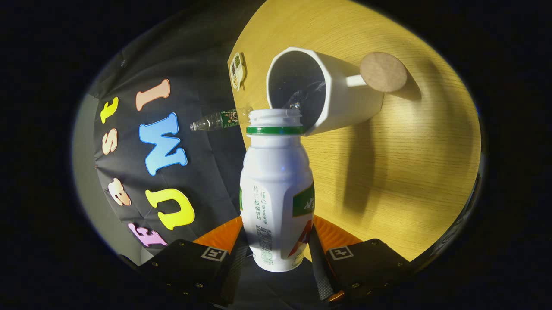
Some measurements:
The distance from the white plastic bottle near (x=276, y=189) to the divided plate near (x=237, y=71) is 53.9 centimeters.
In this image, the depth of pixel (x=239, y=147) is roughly 76.0 centimeters.
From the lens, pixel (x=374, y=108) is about 11.9 centimeters away.
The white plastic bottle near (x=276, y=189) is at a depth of 7.9 centimeters.
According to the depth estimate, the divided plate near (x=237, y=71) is 40.8 centimeters from the camera.
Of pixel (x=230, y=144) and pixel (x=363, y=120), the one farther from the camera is pixel (x=230, y=144).
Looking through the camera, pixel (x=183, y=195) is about 64.2 centimeters away.
